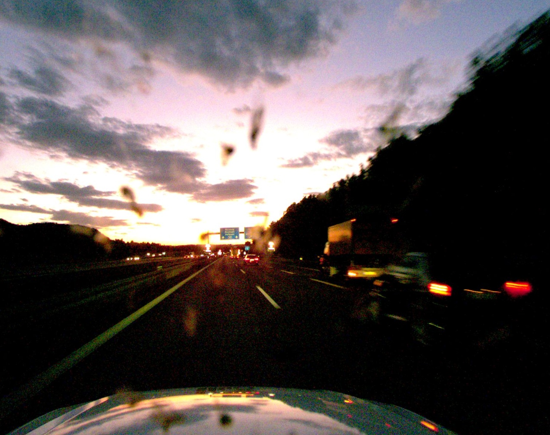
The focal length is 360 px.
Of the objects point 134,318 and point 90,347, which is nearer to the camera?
point 90,347

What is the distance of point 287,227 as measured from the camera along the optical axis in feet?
249

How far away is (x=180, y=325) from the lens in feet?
23.7

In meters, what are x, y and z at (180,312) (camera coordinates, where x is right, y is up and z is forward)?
(-2.41, -2.39, 8.86)

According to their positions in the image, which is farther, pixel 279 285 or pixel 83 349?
pixel 279 285

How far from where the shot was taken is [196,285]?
16542mm

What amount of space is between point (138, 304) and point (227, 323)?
4261 millimetres

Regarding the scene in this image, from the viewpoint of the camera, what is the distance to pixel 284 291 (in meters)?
14.3

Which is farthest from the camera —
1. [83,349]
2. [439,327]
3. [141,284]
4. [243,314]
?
[141,284]

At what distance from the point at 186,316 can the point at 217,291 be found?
5741 millimetres

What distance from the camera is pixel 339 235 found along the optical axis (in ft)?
60.9

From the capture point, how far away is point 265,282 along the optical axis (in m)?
18.7

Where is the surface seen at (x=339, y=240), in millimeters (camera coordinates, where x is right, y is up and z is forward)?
(3180, -1123, 18668)

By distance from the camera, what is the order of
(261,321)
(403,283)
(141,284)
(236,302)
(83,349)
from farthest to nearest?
(141,284) → (236,302) → (261,321) → (403,283) → (83,349)

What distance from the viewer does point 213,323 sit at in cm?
748

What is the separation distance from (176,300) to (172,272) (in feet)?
40.5

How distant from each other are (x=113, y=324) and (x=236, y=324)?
2603 millimetres

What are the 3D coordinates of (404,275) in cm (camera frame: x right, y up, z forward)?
(227, -101, 671)

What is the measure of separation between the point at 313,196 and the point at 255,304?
6924 centimetres

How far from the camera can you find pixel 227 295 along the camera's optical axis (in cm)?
1272

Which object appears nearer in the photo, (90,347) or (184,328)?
(90,347)

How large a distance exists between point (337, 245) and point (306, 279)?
128 inches

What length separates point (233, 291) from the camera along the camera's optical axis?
14.1 metres
